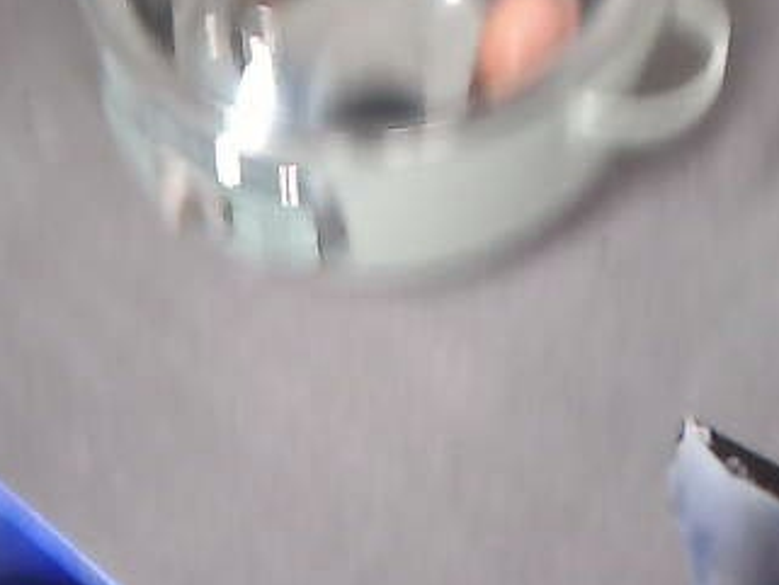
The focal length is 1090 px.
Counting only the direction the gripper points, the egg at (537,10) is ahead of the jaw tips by 14.0 inches.
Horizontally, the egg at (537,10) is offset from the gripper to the right.
